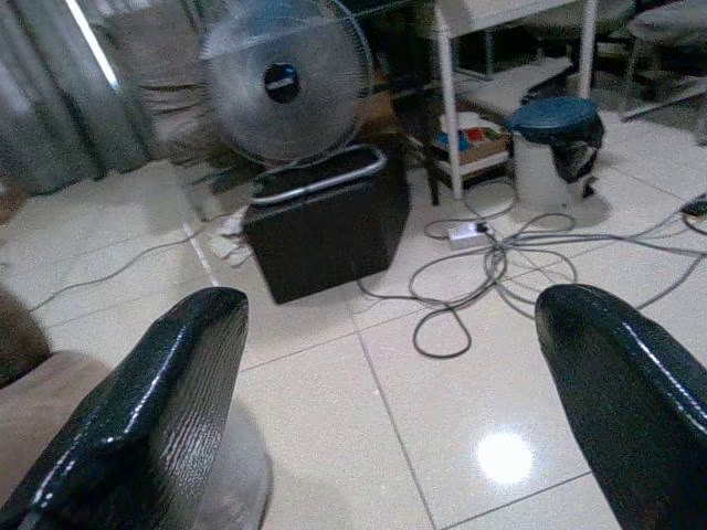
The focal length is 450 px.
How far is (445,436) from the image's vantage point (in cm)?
90.8

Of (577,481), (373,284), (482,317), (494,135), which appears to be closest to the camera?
(577,481)

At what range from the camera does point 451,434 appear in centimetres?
90.9

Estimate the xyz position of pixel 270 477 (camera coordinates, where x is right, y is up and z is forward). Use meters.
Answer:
(-0.175, -0.438, 0.923)

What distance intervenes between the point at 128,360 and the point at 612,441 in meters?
0.08

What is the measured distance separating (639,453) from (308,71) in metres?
1.16

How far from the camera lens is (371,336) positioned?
3.834ft

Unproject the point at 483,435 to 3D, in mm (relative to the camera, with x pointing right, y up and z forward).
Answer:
(254, -341, 893)

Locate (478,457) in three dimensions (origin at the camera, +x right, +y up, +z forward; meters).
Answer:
(0.237, -0.372, 0.862)

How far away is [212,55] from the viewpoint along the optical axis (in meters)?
1.11

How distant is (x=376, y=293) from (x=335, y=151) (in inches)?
16.22

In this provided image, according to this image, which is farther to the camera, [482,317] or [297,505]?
[482,317]

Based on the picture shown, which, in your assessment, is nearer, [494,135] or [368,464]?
[368,464]

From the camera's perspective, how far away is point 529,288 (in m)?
1.17

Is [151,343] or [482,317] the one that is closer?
[151,343]

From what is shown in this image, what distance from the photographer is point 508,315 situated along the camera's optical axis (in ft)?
3.66

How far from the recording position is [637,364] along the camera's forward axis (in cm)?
7.0

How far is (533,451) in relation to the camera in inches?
33.42

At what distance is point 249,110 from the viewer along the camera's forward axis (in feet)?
3.73

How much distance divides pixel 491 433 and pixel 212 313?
0.92 meters

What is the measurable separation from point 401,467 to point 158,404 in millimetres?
908

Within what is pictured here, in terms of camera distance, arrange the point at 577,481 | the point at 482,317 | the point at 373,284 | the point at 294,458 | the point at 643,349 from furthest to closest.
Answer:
1. the point at 373,284
2. the point at 482,317
3. the point at 294,458
4. the point at 577,481
5. the point at 643,349

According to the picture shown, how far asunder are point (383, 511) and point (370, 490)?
4.6 centimetres
